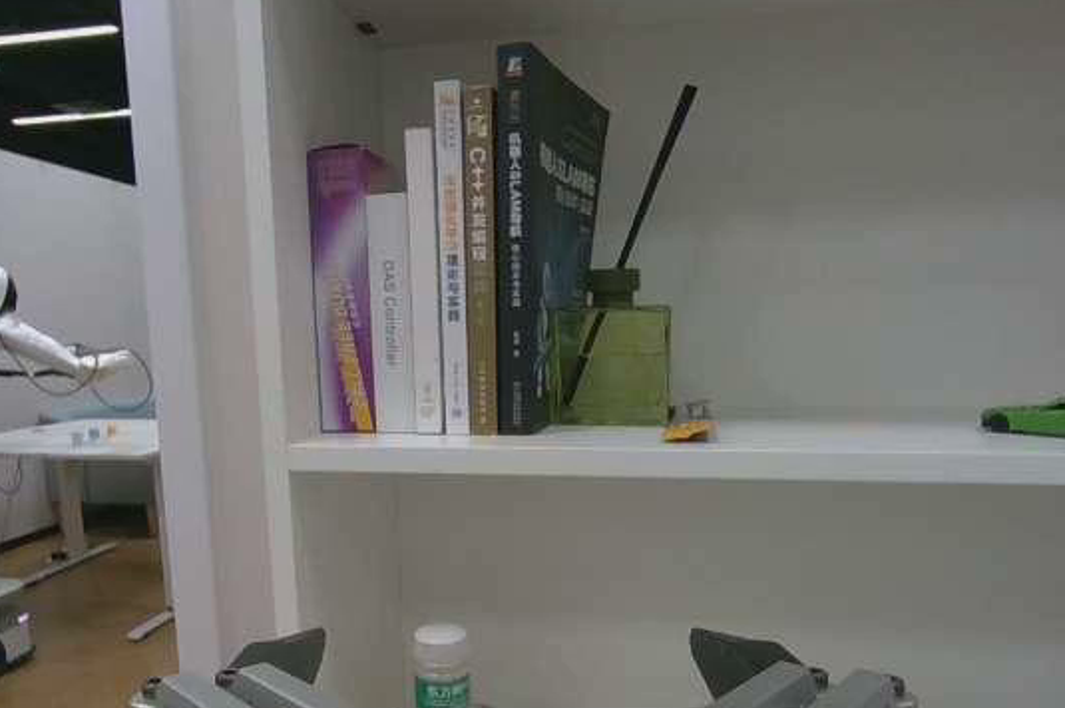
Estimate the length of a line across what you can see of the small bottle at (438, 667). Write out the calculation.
Real size ≈ 3.9 cm
Edge pixels: (415, 667), (468, 667)
Apparent size = 468 - 415 = 53 px
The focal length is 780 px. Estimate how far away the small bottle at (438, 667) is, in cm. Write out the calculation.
Distance = focal length × real size / apparent size = 780 × 3.9 / 53 = 57.4 cm
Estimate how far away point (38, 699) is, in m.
2.519
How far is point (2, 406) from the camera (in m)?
3.982
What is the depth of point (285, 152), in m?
0.524
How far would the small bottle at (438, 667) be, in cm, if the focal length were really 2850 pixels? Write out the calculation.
Distance = focal length × real size / apparent size = 2850 × 3.9 / 53 = 209.7 cm
